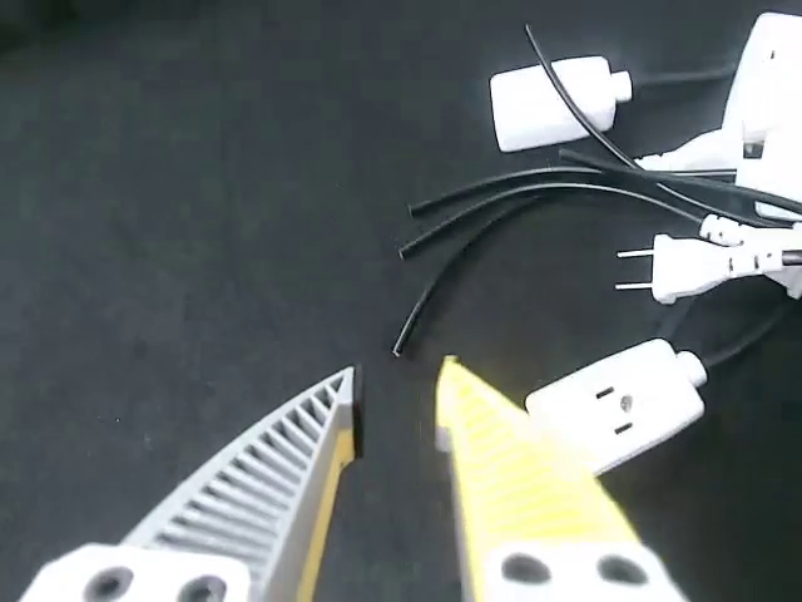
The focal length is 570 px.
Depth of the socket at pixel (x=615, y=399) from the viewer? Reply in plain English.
The z-distance from the camera to the socket at pixel (x=615, y=399) is 17.3 centimetres.
